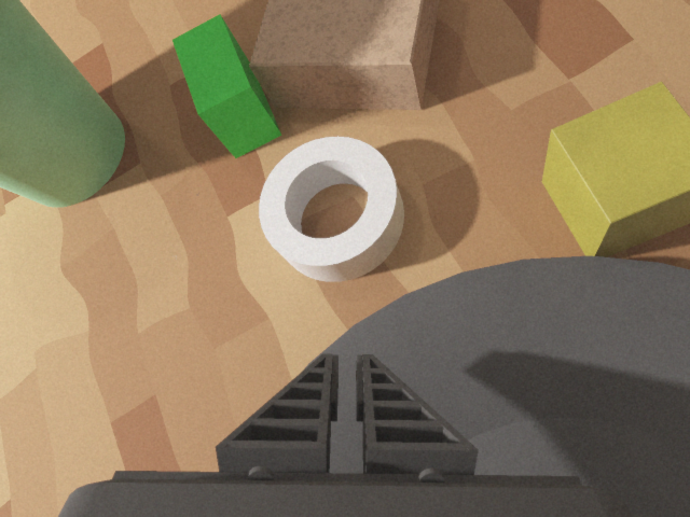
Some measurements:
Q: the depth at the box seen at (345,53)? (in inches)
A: 8.1
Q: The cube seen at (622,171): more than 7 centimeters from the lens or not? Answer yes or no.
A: yes
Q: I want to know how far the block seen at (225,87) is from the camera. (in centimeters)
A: 21.0
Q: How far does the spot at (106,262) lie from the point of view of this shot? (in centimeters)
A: 23.8
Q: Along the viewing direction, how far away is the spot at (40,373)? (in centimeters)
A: 22.7
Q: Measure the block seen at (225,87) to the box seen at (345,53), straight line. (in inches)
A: 1.9
